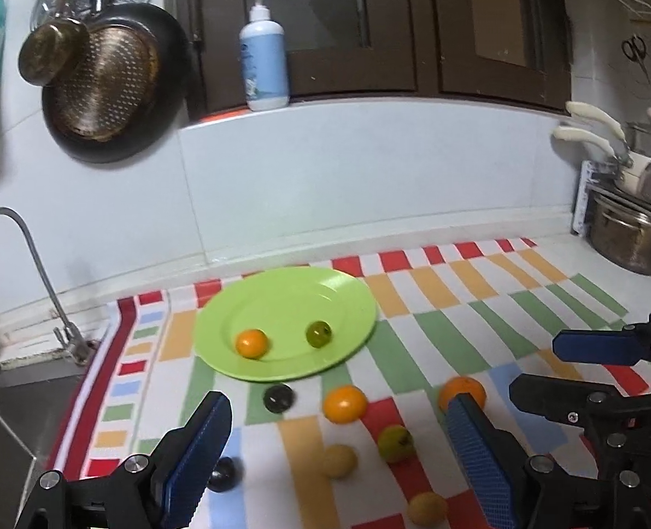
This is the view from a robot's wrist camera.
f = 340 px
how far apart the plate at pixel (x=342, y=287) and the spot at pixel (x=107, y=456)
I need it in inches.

It's about 13.5 inches.

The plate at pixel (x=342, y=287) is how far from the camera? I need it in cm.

Depth: 43.4 centimetres.

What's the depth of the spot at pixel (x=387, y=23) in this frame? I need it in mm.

Its depth is about 438 millimetres.

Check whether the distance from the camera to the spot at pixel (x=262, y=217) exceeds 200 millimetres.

yes

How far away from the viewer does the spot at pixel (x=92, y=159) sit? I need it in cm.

36.6 centimetres.

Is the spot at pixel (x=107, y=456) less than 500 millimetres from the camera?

yes

